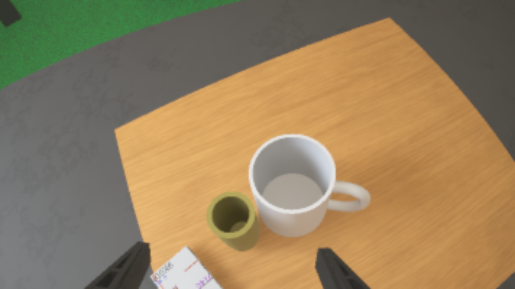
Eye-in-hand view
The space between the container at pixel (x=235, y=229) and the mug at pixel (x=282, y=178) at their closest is 0.2 inches.
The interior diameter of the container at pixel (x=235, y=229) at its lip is 1.2 inches.
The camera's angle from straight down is 30°.
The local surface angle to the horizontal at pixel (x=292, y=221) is 90°.
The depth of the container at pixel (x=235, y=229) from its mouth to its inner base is 2.7 inches.
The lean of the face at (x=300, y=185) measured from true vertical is 90°.
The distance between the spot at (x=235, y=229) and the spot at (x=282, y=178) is 2.9 inches.
